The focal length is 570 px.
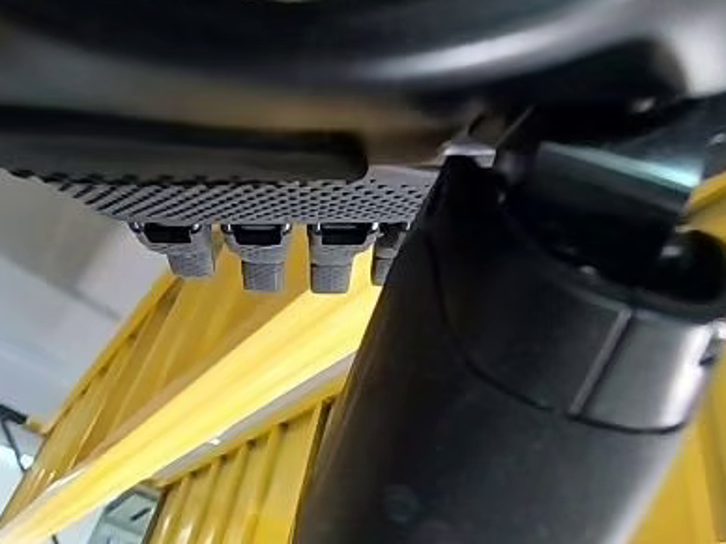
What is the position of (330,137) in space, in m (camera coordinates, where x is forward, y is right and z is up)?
(0.064, -0.004, 0.015)

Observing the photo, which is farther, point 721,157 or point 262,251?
point 262,251

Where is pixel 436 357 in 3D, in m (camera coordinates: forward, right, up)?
(0.062, 0.008, -0.010)

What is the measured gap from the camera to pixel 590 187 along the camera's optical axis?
56 mm

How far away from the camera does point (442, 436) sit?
6.2 centimetres

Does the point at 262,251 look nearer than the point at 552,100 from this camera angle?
No

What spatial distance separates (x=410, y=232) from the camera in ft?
0.228

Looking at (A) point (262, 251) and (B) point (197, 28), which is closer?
(B) point (197, 28)

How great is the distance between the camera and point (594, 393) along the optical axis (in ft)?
0.186

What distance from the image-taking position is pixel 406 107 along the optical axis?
0.192 ft

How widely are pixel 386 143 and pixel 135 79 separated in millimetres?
27

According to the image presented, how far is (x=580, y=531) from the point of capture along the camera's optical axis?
2.44 inches

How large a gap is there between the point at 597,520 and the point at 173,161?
6.3cm

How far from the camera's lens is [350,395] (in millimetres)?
74

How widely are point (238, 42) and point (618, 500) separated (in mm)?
60

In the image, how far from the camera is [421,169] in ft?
0.261

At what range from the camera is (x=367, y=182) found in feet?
0.287

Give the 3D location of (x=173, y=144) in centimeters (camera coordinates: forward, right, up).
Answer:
(6.3, -2.1, 1.4)

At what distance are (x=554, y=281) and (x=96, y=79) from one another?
0.047 meters

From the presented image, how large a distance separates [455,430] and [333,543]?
0.025m
